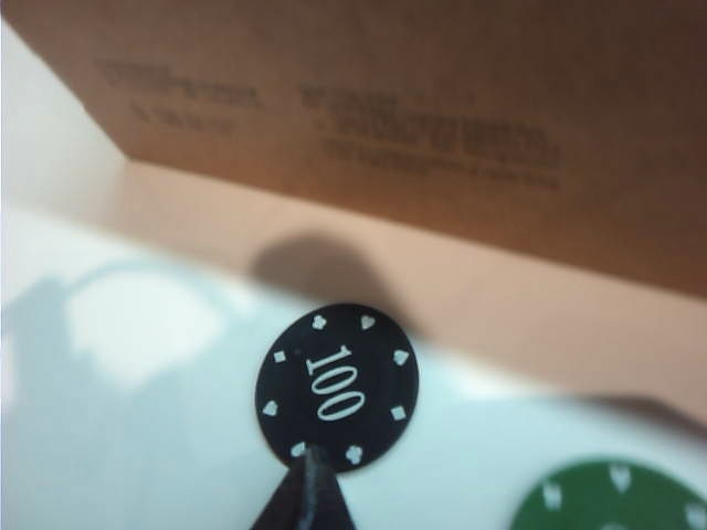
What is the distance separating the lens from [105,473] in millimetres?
119

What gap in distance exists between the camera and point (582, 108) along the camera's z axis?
0.078 metres

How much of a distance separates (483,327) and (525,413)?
2.0 centimetres

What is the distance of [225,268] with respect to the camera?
0.139 metres

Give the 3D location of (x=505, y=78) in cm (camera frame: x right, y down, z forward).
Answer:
(2.3, -2.9, 8.0)

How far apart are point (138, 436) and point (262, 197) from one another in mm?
71

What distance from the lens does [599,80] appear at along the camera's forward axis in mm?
73

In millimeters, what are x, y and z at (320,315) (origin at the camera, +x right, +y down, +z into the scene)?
(-10, 13, 123)

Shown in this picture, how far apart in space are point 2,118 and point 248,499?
196 millimetres

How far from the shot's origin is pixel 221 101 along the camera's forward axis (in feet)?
0.399

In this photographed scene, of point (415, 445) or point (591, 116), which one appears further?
point (415, 445)

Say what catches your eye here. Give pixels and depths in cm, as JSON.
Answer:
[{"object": "black chip", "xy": [337, 387], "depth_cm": 11.2}]

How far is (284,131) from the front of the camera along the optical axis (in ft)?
0.397

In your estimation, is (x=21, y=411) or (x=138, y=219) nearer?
(x=21, y=411)

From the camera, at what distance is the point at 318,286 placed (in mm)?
128

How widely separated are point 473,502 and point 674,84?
78 millimetres

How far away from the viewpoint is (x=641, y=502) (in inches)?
3.44

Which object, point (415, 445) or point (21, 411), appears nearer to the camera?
point (415, 445)
